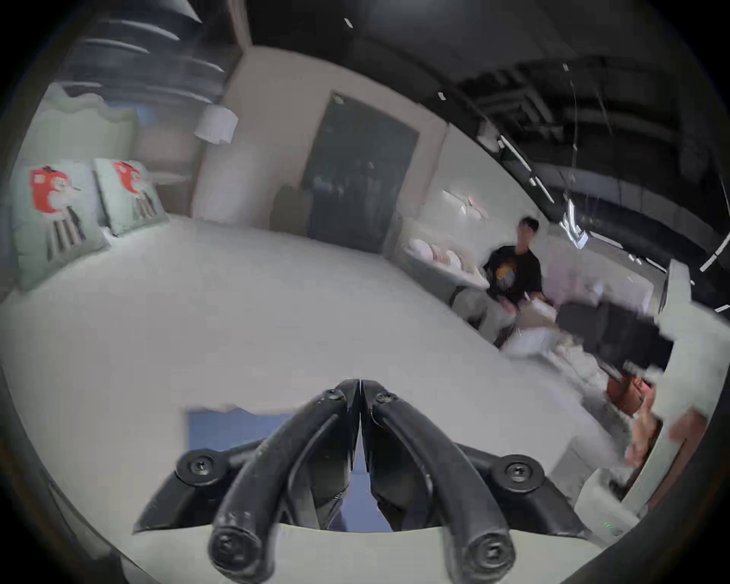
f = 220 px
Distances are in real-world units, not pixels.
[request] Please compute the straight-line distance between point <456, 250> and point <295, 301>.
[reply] 3458 mm
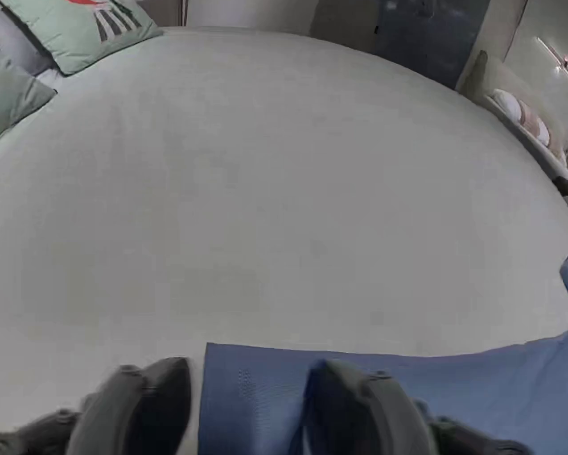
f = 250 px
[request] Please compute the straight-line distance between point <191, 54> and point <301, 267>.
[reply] 517 mm
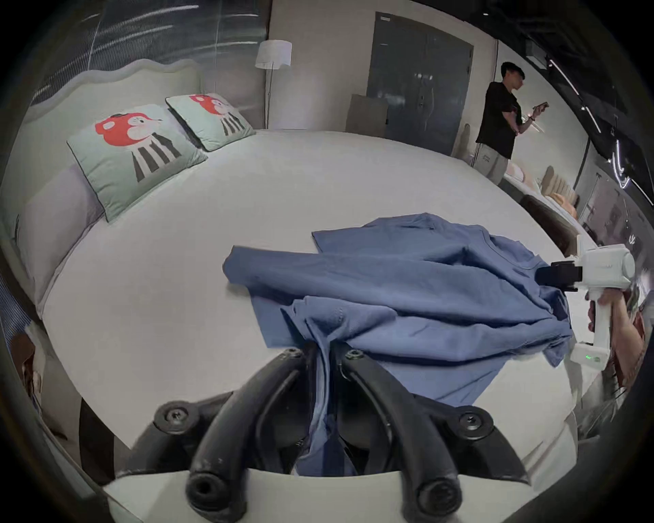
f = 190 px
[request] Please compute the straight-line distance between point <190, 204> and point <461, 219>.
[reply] 576 mm
